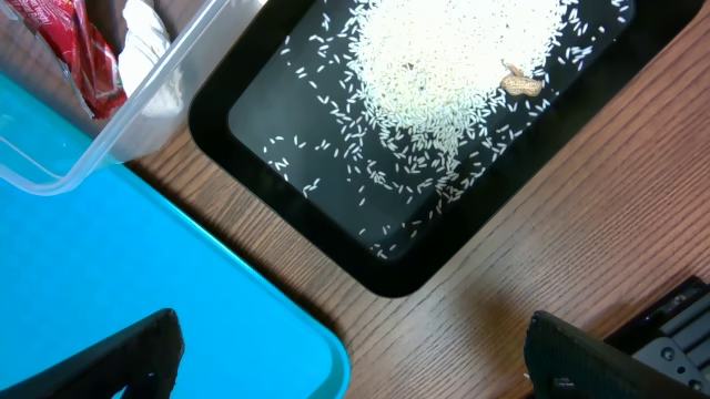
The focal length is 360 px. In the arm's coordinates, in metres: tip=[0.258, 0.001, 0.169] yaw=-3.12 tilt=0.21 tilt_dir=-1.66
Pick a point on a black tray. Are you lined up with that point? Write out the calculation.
Black tray: pixel (257, 105)
Where the gripper would land: (347, 192)
Gap right in the picture ≈ -0.062 m
Gap up in the picture ≈ 0.062 m
Picture right, in the arm's axes = (cos(yaw), sin(yaw)) = (cos(-3.12), sin(-3.12)) = (-1.000, -0.022)
Picture up, in the arm's axes = (-sin(yaw), cos(yaw)) = (0.022, -1.000)
Move = gap right × picture right + gap up × picture up = -0.062 × (-1.000, -0.022) + 0.062 × (0.022, -1.000) = (0.063, -0.061) m
Goal = tip + move = (0.258, 0.001) + (0.063, -0.061) = (0.321, -0.060) m
Distance to move = √(0.063² + (-0.061)²) = 0.088 m
Lined up (within 0.02 m)? 0.088 ≥ 0.02, so no
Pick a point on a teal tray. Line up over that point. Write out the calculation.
Teal tray: pixel (109, 259)
Where the gripper would land: (347, 192)
Gap right in the picture ≈ -0.183 m
Gap up in the picture ≈ -0.053 m
Picture right, in the arm's axes = (cos(yaw), sin(yaw)) = (cos(-3.12), sin(-3.12)) = (-1.000, -0.022)
Picture up, in the arm's axes = (-sin(yaw), cos(yaw)) = (0.022, -1.000)
Move = gap right × picture right + gap up × picture up = -0.183 × (-1.000, -0.022) + (-0.053) × (0.022, -1.000) = (0.182, 0.057) m
Goal = tip + move = (0.258, 0.001) + (0.182, 0.057) = (0.440, 0.058) m
Distance to move = √(0.182² + 0.057²) = 0.191 m
Lined up already (within 0.02 m)? 0.191 ≥ 0.02, so no
